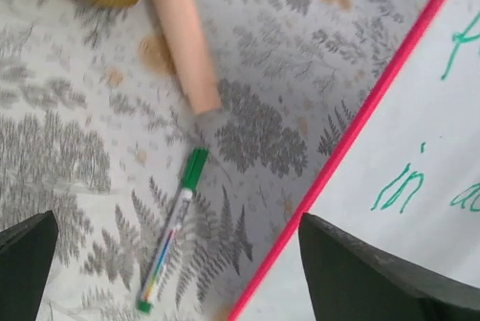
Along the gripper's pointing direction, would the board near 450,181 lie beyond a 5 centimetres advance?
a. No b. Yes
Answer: b. Yes
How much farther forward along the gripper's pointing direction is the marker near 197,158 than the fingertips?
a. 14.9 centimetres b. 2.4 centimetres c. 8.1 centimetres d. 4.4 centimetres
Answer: a. 14.9 centimetres
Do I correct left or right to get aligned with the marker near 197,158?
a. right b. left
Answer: a. right
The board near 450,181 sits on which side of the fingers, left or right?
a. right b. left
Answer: a. right
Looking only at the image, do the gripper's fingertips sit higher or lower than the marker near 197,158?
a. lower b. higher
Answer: a. lower
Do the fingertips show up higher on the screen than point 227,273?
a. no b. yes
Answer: b. yes
